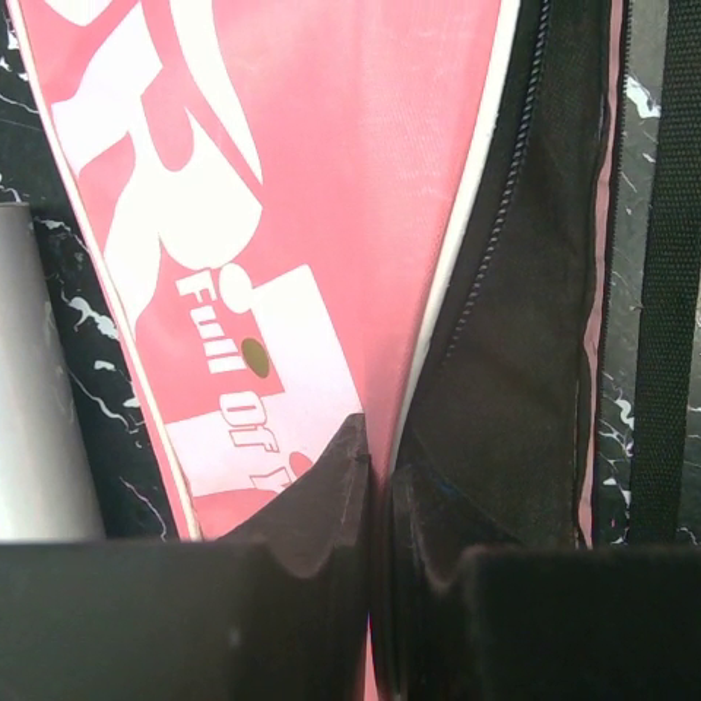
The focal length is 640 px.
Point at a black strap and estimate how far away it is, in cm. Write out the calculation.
Pixel: (666, 358)
Opposite edges: (644, 268), (698, 273)
Size in pixels = √((698 − 644)² + (273 − 268)²) = 54 px
Real size ≈ 1.9 cm
Distance = focal length × real size ÷ size in pixels = 640 × 1.9 ÷ 54 = 22.5 cm
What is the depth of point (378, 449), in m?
0.114
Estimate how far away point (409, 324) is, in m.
0.105
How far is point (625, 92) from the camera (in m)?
0.218
